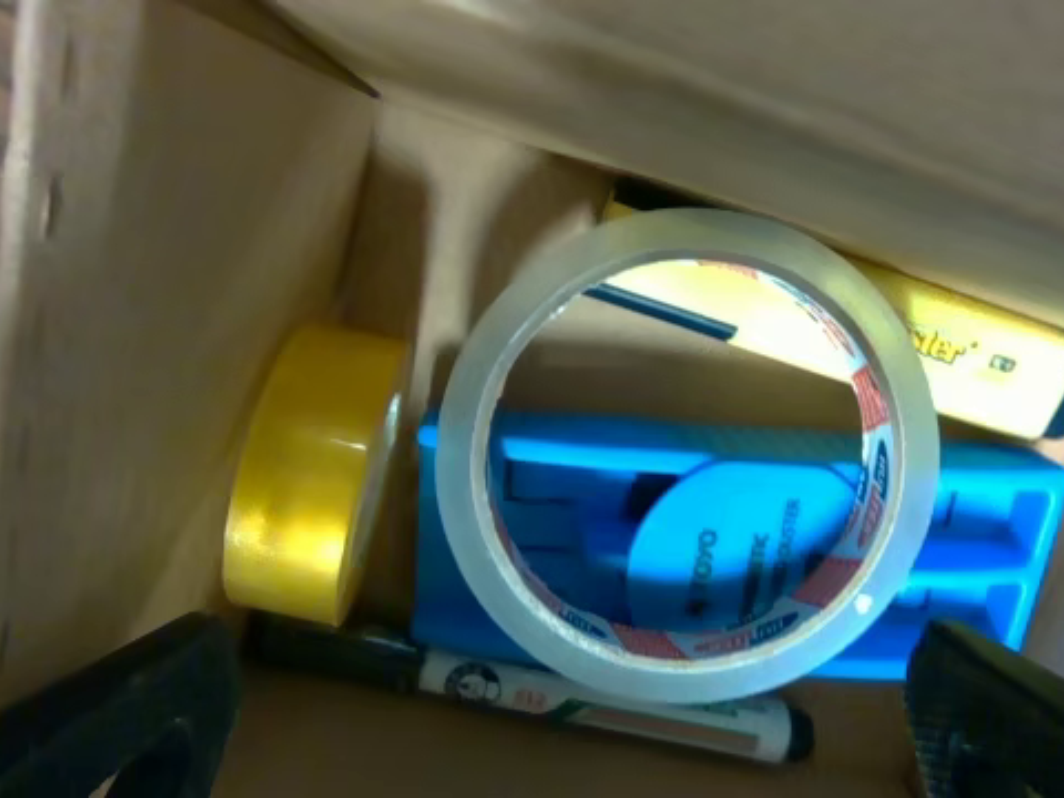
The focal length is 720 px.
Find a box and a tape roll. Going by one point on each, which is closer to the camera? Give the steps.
Box: pixel (242, 198), depth ≈ 9.2 cm
Tape roll: pixel (637, 663), depth ≈ 13.3 cm
Depths: 9.2 < 13.3
Closer: box
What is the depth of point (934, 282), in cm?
14.2
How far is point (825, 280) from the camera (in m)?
0.12
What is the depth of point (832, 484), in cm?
13.7
